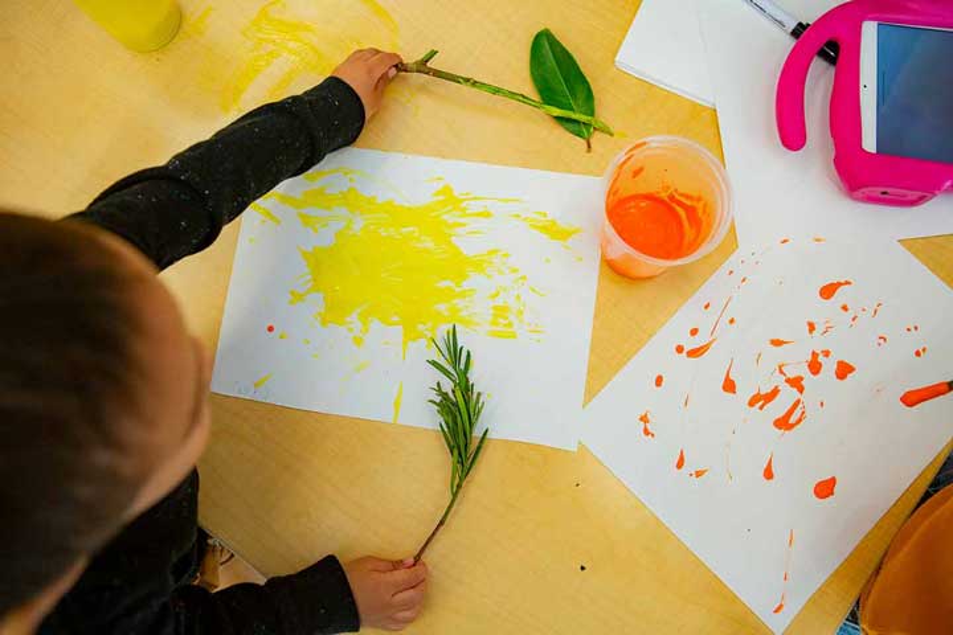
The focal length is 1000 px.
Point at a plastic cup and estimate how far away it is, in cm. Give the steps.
Pixel: (663, 207)
Edges: (620, 273), (702, 147)
Size in the image = √((702 − 620)² + (273 − 147)²) = 150 px
True size ≈ 10.9 cm
Distance from the camera = focal length × true size ÷ size in the image = 1000 × 10.9 ÷ 150 = 72.7 cm
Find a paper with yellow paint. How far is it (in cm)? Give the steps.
Pixel: (412, 286)
Edges: (229, 294), (594, 286)
Size in the image = √((594 − 229)² + (294 − 286)²) = 365 px
True size ≈ 26.8 cm
Distance from the camera = focal length × true size ÷ size in the image = 1000 × 26.8 ÷ 365 = 73.4 cm
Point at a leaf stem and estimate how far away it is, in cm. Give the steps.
Pixel: (498, 91)
Edges: (397, 65), (612, 131)
Size in the image = √((612 − 397)² + (131 − 65)²) = 225 px
True size ≈ 16.9 cm
Distance from the camera = focal length × true size ÷ size in the image = 1000 × 16.9 ÷ 225 = 75.1 cm
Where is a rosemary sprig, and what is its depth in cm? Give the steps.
Pixel: (454, 418)
Edges: (420, 558), (454, 326)
Size in the image = √((454 − 420)² + (558 − 326)²) = 234 px
True size ≈ 16.5 cm
Distance from the camera = focal length × true size ÷ size in the image = 1000 × 16.5 ÷ 234 = 70.5 cm
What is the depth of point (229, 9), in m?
0.773
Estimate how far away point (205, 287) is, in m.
0.744
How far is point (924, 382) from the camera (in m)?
0.720
